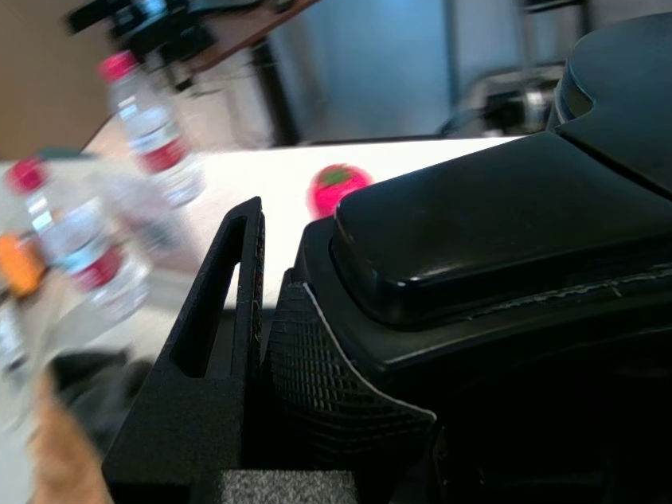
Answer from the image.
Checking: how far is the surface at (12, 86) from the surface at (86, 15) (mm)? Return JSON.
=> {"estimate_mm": 1224}
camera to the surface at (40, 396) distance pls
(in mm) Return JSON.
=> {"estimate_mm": 452}
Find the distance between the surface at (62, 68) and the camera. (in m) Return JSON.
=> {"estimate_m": 2.496}
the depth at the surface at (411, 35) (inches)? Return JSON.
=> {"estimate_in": 69.8}
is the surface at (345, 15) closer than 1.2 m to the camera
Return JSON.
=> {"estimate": false}
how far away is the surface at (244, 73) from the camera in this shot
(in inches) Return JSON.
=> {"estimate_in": 68.6}
